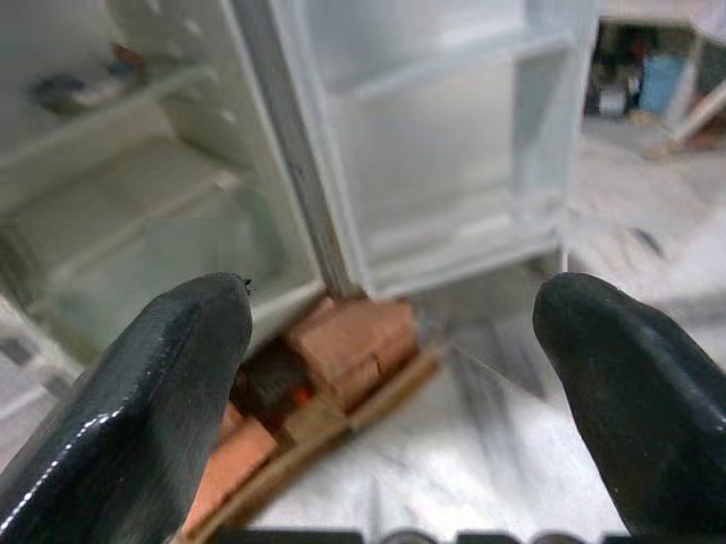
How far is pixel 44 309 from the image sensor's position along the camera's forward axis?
618 millimetres

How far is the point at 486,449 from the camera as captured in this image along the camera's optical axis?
857 millimetres

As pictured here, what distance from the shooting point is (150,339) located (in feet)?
0.216

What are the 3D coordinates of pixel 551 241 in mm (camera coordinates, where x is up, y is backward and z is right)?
(57, -804, 321)

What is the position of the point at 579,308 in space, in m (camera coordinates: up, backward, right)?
(-0.006, -0.086, 0.039)

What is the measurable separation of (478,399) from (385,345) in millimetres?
222

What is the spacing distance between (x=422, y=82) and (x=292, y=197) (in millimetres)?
275

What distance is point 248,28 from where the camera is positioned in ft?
1.840

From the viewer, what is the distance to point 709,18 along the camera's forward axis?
1.282m

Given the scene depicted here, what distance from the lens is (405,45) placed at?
0.589 m

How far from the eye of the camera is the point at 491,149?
28.91 inches

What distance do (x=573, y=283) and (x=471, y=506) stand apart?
819 millimetres

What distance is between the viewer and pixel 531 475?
2.669 ft

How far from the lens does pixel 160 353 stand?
6.4 cm

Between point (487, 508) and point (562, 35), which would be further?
point (487, 508)

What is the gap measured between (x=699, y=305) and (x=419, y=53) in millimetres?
842

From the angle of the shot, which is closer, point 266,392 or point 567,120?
point 567,120

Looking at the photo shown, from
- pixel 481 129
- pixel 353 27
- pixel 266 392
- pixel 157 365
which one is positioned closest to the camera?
pixel 157 365

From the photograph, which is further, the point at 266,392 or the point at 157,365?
the point at 266,392

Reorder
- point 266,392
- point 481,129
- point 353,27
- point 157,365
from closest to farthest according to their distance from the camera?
point 157,365 < point 353,27 < point 481,129 < point 266,392

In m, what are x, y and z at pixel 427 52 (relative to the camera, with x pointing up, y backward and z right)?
(0.288, -0.597, 0.078)

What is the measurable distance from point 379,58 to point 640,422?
0.599m

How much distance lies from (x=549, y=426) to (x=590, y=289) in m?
0.884
